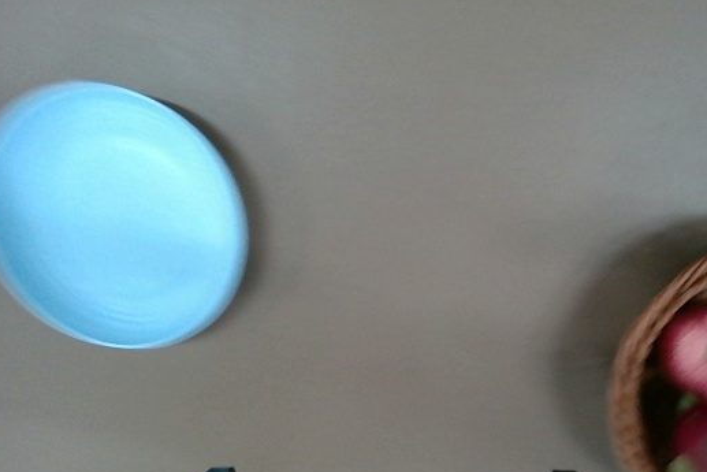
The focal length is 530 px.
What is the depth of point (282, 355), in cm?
44.6
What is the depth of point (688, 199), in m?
0.41
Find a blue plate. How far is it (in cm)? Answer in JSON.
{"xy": [116, 219], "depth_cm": 41.0}
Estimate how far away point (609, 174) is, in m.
0.41
